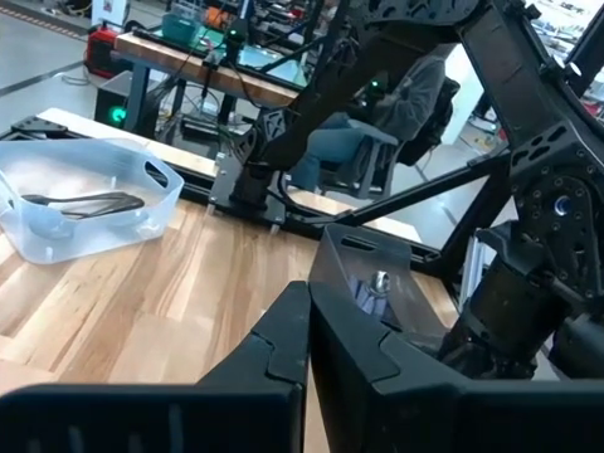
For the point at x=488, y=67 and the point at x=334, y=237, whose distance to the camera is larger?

point at x=334, y=237

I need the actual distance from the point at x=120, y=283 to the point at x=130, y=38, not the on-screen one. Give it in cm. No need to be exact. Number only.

139

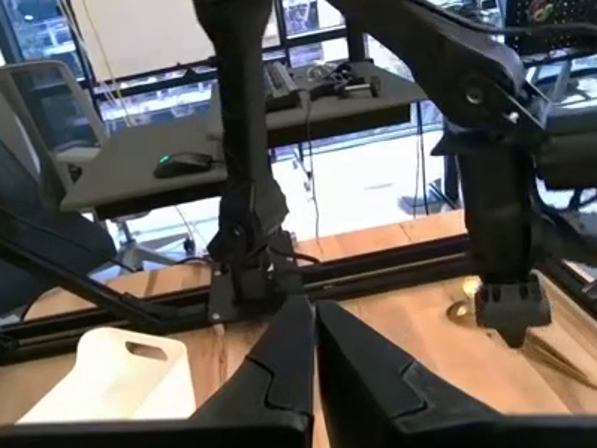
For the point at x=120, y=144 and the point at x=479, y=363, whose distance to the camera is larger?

point at x=120, y=144

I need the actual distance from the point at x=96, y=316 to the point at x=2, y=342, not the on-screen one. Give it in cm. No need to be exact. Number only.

12

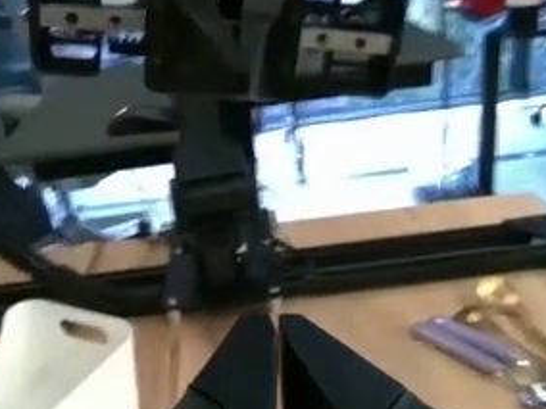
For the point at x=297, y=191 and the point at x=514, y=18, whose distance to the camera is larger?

point at x=297, y=191

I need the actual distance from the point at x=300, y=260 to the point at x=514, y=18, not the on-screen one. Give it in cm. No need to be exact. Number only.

179

